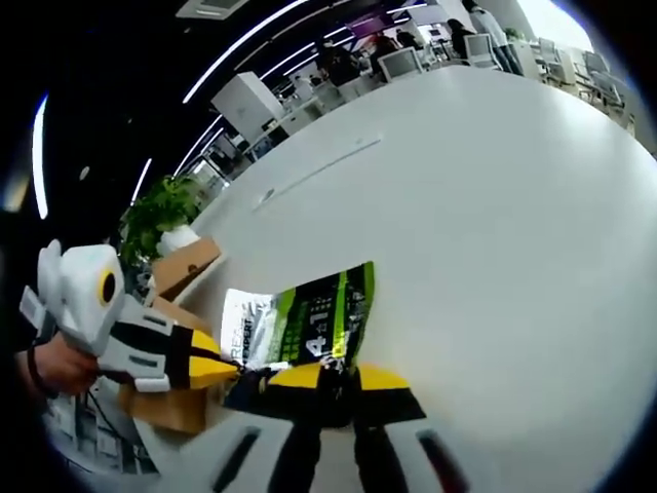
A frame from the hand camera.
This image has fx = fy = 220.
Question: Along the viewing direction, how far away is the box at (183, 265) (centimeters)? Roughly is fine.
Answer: About 25 centimeters.

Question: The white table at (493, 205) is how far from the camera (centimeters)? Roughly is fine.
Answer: I'd say 13 centimeters.

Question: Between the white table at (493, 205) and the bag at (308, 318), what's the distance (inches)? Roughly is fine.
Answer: About 6 inches.

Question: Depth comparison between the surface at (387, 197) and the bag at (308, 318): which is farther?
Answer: The surface at (387, 197) sits farther back.

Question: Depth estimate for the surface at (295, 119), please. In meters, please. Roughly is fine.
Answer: It's 2.46 meters away.

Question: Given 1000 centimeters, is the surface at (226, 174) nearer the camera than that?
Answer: yes

